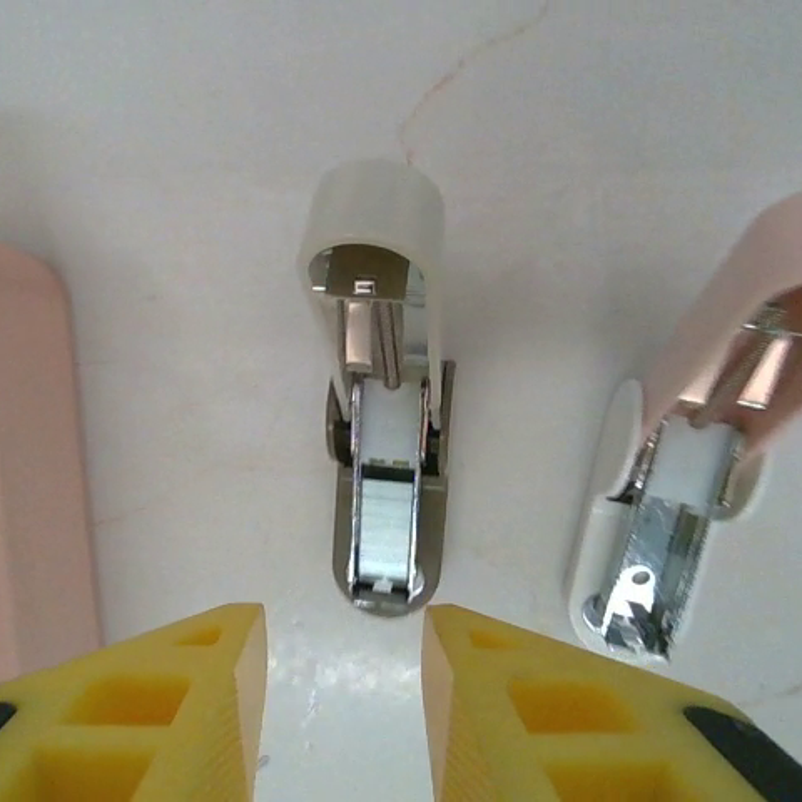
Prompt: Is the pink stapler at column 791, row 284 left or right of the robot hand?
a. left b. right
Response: b. right

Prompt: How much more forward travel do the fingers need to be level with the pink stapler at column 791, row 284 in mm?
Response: 16 mm

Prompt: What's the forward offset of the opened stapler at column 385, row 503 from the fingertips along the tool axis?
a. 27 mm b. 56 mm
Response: b. 56 mm

